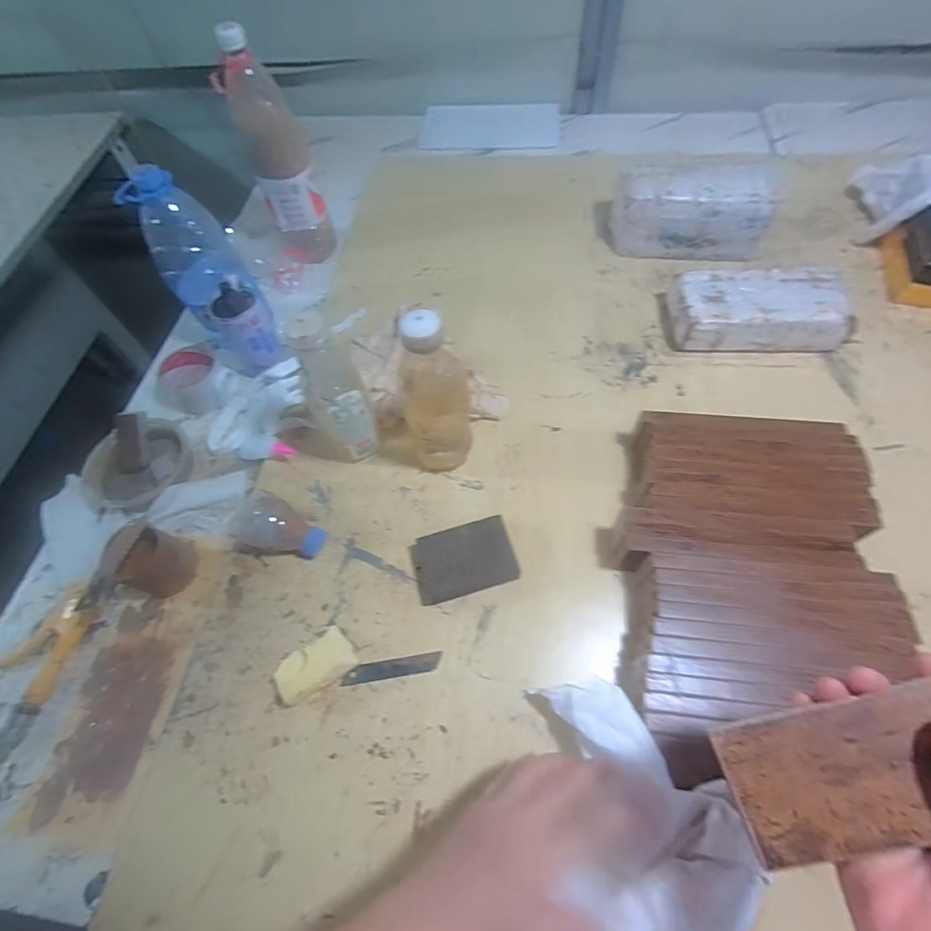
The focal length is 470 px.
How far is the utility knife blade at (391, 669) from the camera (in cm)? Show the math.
Edge pixels: (343, 678), (440, 660)
Physical size ≈ 9.8 cm
Size in the image = √((440 − 343)² + (678 − 660)²) = 99 px
Depth = focal length × physical size / size in the image = 470 × 9.8 / 99 = 46.5 cm
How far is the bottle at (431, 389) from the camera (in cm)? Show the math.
Edge pixels: (433, 310), (437, 472)
Physical size ≈ 17.4 cm
Size in the image = √((437 − 433)² + (472 − 310)²) = 162 px
Depth = focal length × physical size / size in the image = 470 × 17.4 / 162 = 50.5 cm
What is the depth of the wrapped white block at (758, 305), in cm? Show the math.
Edge pixels: (665, 310), (852, 310)
Physical size ≈ 25.3 cm
Size in the image = 852 − 665 = 187 px
Depth = focal length × physical size / size in the image = 470 × 25.3 / 187 = 63.6 cm
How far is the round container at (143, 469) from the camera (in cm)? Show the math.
Edge pixels: (81, 469), (192, 468)
Physical size ≈ 14.2 cm
Size in the image = √((192 − 81)² + (469 − 468)²) = 111 px
Depth = focal length × physical size / size in the image = 470 × 14.2 / 111 = 60.1 cm
